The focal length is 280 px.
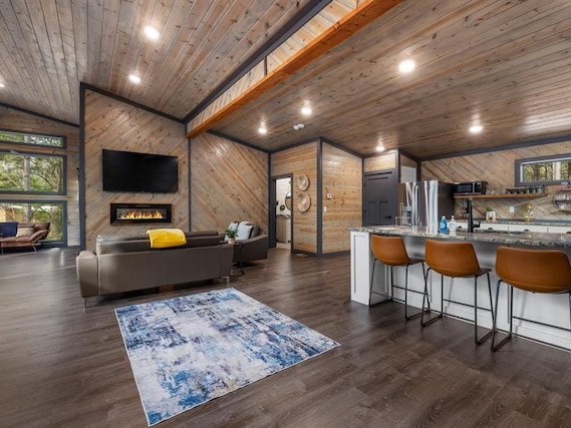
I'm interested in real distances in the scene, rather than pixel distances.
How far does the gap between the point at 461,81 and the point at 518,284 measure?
9.47ft

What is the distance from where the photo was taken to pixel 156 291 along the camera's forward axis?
4.09m

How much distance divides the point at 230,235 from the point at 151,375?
3.09 metres

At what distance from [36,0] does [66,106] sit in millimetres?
4639

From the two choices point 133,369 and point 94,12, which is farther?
point 94,12

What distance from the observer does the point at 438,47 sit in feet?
10.6

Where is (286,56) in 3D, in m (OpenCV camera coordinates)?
(0.01, -1.85, 3.34)

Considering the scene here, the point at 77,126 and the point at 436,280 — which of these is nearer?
the point at 436,280

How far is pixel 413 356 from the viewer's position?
2324 mm

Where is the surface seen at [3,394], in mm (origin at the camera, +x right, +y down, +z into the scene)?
(-1828, 1170, 1801)

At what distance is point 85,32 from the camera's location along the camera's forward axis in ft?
13.0

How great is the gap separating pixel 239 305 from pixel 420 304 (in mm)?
2206

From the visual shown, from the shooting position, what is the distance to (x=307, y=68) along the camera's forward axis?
13.0ft

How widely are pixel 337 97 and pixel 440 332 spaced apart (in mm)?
3741

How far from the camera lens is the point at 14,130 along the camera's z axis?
7650mm

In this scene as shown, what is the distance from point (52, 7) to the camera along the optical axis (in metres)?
3.50

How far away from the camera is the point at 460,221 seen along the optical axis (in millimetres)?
6650

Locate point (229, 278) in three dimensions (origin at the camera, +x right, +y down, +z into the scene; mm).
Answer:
(-946, 1076, 4732)

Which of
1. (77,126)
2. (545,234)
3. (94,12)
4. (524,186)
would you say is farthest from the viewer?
(77,126)

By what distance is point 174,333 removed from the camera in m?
2.70

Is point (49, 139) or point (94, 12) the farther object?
point (49, 139)

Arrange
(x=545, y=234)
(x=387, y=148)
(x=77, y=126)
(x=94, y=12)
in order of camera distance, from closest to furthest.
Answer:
(x=545, y=234)
(x=94, y=12)
(x=387, y=148)
(x=77, y=126)

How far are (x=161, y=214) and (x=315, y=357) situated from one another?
5680mm
